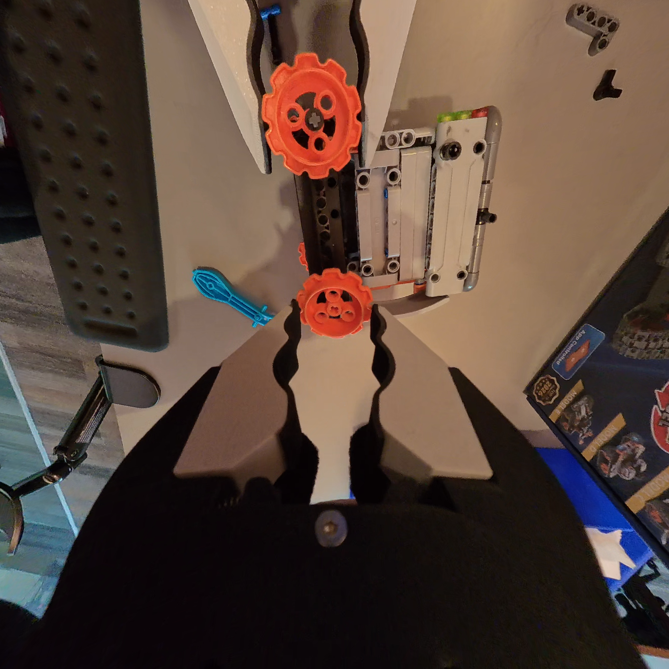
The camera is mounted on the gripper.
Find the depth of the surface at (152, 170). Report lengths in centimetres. Its depth is about 23.7 cm.
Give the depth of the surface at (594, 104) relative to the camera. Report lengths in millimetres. Maybe 202 mm.
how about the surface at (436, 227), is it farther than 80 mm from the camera Yes.
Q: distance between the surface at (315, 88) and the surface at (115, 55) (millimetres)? About 193 mm apart.
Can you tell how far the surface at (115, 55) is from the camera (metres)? The depth is 0.194 m.
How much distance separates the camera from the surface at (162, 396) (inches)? The camera is 14.2 in from the surface at (162, 396).
